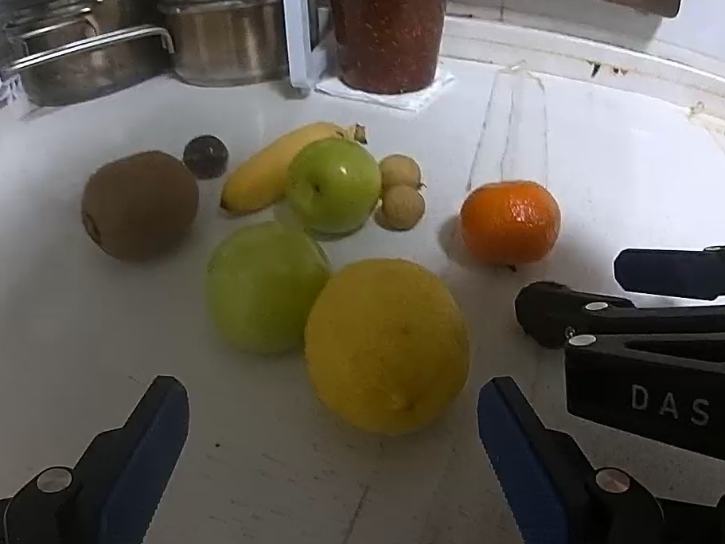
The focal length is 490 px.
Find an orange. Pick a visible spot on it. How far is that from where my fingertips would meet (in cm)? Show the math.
Where the fingertips would meet: at (332, 383), depth ≈ 13.1 cm
Orange: at (508, 220), depth ≈ 20.7 cm
Forward = object depth - fingertip depth = 20.7 - 13.1 = 7.6 cm
Right of the fingertips ≈ 7.8 cm
Down from the fingertips ≈ -5.0 cm
Total distance = sqrt(forward^2 + right^2 + down^2) = sqrt(7.6^2 + 7.8^2 + (-5.0)^2) = 12.0 cm
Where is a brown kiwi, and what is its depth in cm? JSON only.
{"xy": [141, 201], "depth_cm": 21.9}
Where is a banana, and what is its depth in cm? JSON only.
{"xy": [260, 180], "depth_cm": 26.2}
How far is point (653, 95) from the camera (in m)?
0.417
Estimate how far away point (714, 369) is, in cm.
7.1
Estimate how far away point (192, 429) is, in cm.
16.8
